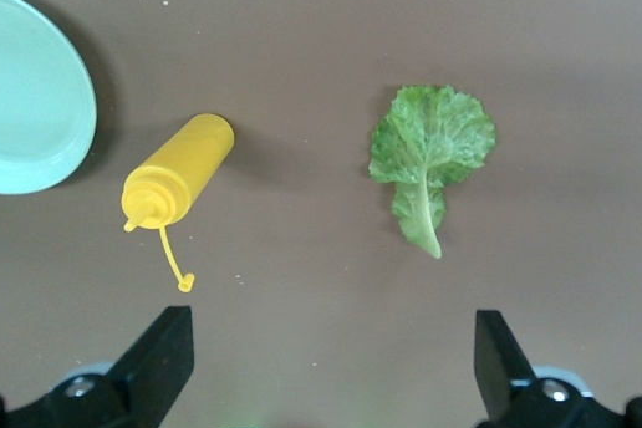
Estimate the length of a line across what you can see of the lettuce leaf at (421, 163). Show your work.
Actual size ≈ 13.6 cm
Endpoints: (396, 215), (456, 92)
Apparent size = √((456 − 396)² + (215 − 92)²) = 137 px
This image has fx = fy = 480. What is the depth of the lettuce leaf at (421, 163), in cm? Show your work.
Distance from the camera = focal length × actual size ÷ apparent size = 480 × 13.6 ÷ 137 = 47.6 cm
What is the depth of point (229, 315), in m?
0.556
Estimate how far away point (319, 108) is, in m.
0.465
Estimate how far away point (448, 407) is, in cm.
61.6
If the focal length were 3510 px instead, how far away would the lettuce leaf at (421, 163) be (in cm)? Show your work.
Distance from the camera = focal length × actual size ÷ apparent size = 3510 × 13.6 ÷ 137 = 348.4 cm
